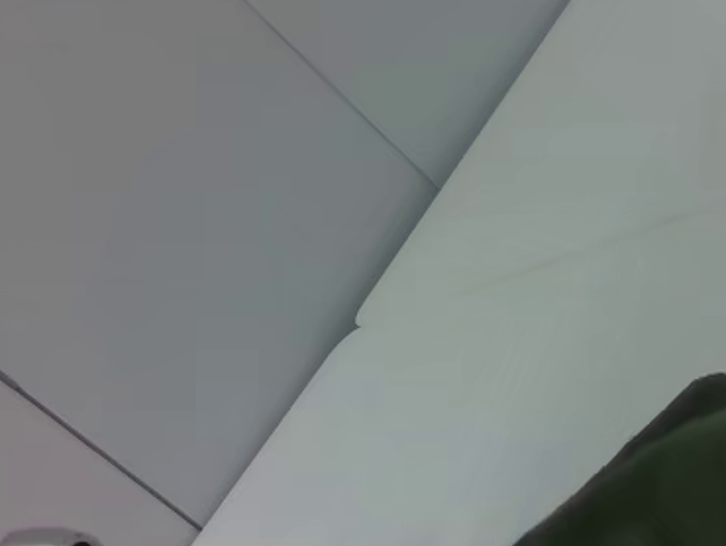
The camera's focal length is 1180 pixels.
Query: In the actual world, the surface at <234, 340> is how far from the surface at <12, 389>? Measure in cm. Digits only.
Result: 17.9
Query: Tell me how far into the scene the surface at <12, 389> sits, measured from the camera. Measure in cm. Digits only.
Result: 91.4
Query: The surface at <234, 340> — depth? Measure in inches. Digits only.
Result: 39.5
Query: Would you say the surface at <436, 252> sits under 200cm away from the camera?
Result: yes
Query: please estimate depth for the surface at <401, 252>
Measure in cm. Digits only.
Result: 107.4
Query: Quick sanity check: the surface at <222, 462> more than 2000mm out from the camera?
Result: no
